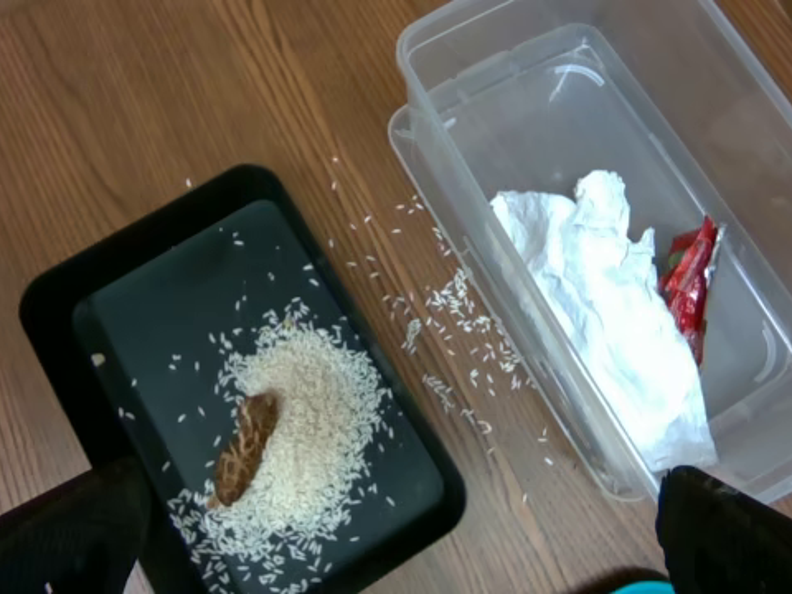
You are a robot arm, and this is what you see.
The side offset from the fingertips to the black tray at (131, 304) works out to 7.7 inches to the left.
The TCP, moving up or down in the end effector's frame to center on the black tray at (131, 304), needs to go 3.8 inches down.
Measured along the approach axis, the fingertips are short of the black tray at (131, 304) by 10.5 inches.
